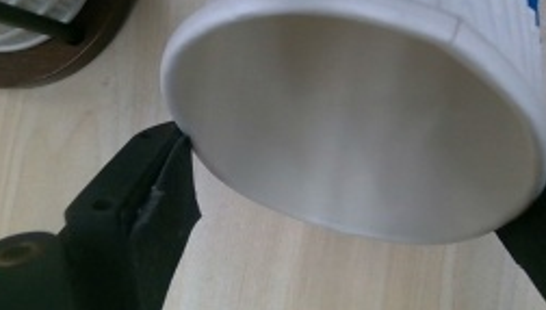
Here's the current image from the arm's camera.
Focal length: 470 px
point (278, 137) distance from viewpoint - 4 inches
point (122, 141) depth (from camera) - 8 inches
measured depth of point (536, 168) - 3 inches
